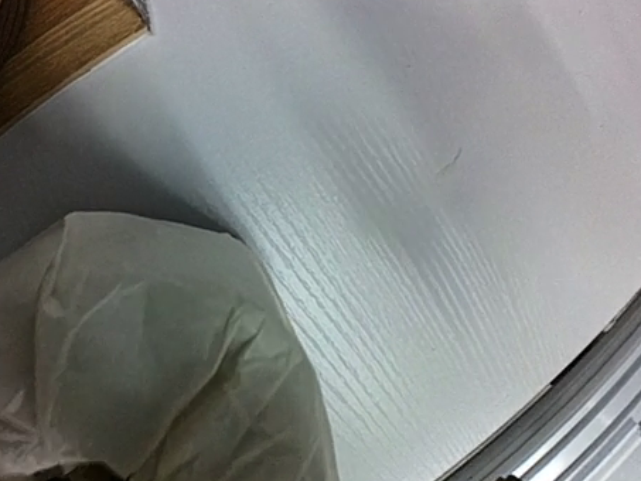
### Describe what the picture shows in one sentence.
A crumpled, pale, slightly see-through sheet or bag lies over a glossy white surface with fine grain lines, with brown wood in the upper left corner and grey metallic-looking strips at the lower right.

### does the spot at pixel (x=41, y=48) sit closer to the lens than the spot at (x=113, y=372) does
No.

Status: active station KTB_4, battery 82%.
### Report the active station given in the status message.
The active station is KTB_4.

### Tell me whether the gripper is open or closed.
Can't tell, no jaws clearly visible

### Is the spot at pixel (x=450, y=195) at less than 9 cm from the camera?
No.

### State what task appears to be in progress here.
The task isn't clear from this view, though it may involve handling the crumpled, thin material in the lower left.

